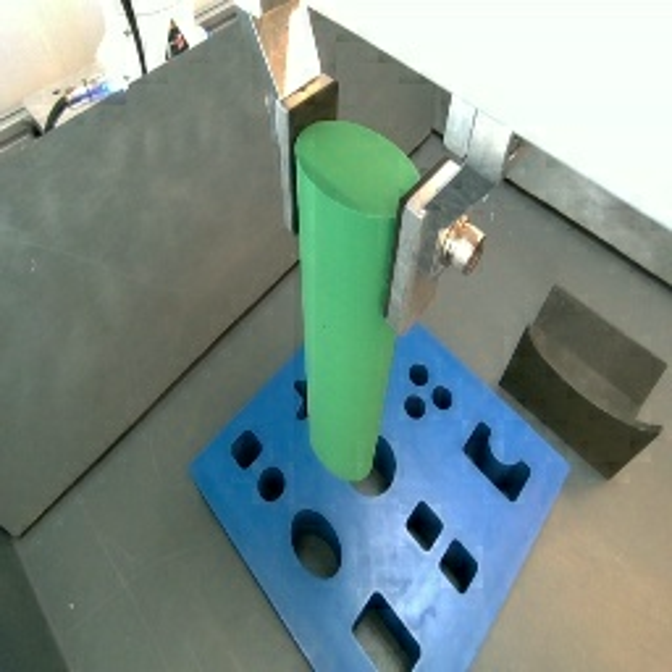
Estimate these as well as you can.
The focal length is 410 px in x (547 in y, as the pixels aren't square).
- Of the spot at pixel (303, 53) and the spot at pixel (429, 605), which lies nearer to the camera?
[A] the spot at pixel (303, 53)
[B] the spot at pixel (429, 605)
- A
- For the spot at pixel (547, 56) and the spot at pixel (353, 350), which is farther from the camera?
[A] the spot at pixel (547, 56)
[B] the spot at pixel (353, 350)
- B
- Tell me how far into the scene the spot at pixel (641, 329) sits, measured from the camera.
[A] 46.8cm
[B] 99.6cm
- A
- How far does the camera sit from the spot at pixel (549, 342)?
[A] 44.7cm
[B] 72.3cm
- A
